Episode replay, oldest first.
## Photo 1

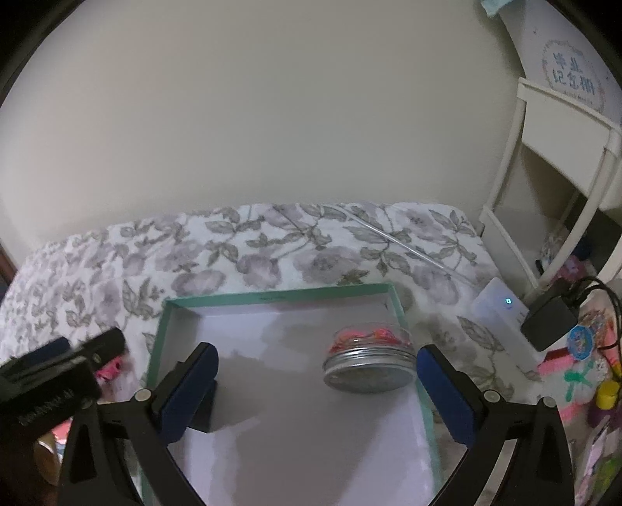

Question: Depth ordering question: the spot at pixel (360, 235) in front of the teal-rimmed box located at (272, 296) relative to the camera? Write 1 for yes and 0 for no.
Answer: 0

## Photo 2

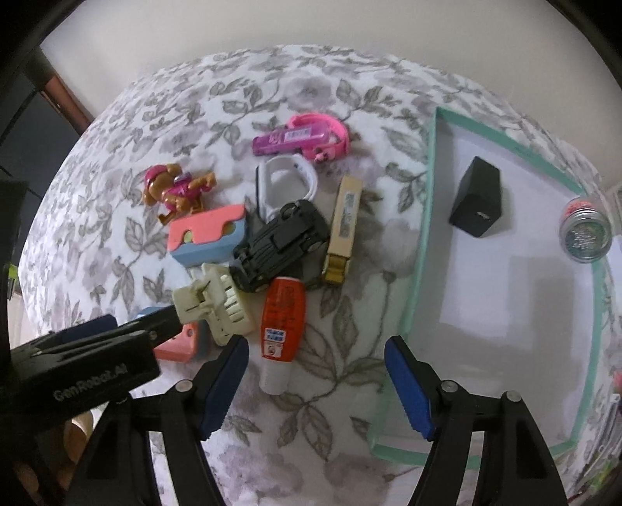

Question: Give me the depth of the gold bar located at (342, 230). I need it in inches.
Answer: 6.1in or so.

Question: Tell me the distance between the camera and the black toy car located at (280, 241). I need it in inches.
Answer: Its depth is about 5.9in.

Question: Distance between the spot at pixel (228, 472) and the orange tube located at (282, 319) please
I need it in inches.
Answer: It comes to 5.4in.

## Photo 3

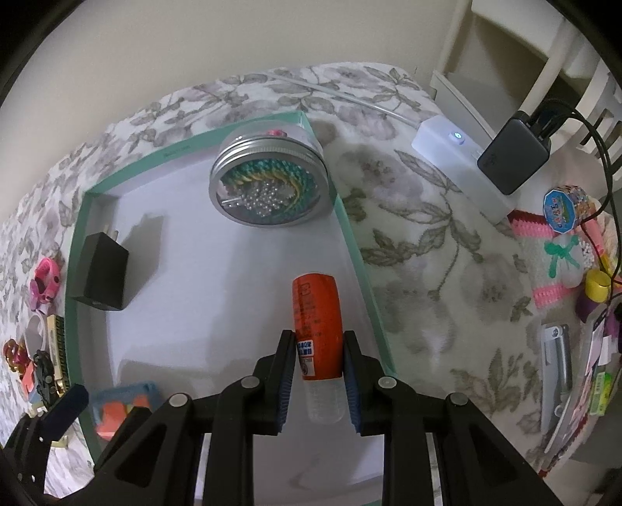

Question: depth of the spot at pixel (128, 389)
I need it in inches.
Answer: About 4.2in from the camera.

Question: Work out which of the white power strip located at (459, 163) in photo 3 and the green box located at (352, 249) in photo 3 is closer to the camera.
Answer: Going with the green box.

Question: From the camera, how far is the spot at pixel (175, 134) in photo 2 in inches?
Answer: It's about 9.4in away.

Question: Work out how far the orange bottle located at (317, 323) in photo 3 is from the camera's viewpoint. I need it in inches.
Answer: Approximately 4.2in.

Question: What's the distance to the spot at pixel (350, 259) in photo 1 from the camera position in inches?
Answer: Approximately 11.1in.

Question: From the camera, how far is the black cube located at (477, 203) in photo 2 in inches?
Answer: Looks like 5.2in.

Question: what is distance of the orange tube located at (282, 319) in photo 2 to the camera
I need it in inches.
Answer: Looks like 5.6in.

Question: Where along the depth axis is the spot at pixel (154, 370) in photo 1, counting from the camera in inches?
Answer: The spot at pixel (154, 370) in photo 1 sits about 6.6in away.

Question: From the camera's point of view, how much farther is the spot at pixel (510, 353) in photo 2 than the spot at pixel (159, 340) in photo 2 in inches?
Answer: I'd say 1.0in.

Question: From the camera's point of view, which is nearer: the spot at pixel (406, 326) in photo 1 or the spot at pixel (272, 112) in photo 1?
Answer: The spot at pixel (406, 326) in photo 1.

